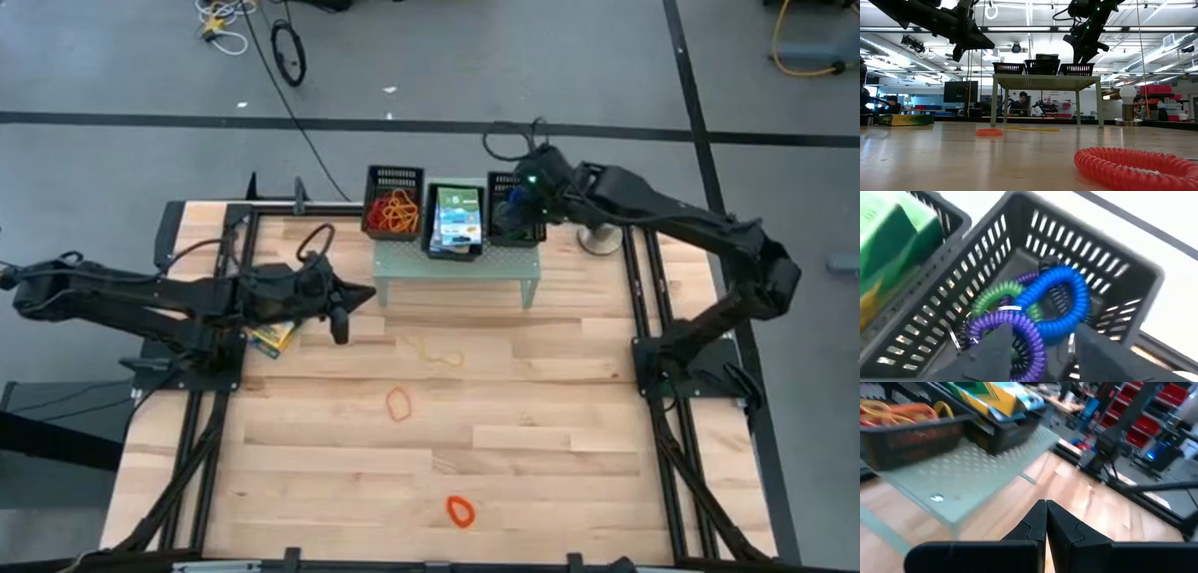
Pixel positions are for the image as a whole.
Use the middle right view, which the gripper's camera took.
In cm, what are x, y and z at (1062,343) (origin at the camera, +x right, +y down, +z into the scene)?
(2.4, 4.2, 17.2)

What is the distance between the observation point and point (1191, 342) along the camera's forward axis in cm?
34.1

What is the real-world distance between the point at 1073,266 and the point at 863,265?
130mm

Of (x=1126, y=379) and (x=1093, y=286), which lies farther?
(x=1093, y=286)

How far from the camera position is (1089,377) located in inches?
3.44

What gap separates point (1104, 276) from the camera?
0.547 ft

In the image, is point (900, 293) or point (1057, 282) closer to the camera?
point (900, 293)

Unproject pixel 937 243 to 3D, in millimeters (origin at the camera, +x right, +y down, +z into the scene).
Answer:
(-59, -28, 151)

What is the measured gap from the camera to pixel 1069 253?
16.8 centimetres

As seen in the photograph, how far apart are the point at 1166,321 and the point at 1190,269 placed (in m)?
0.107

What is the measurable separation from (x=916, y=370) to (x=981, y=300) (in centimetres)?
6.4

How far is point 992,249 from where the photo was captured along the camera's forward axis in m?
0.163

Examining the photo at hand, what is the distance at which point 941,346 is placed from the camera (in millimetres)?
165

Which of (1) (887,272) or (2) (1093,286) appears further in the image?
(2) (1093,286)

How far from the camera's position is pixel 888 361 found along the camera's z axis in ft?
0.435

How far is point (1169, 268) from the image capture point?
0.387 m

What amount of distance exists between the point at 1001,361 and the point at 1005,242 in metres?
0.113
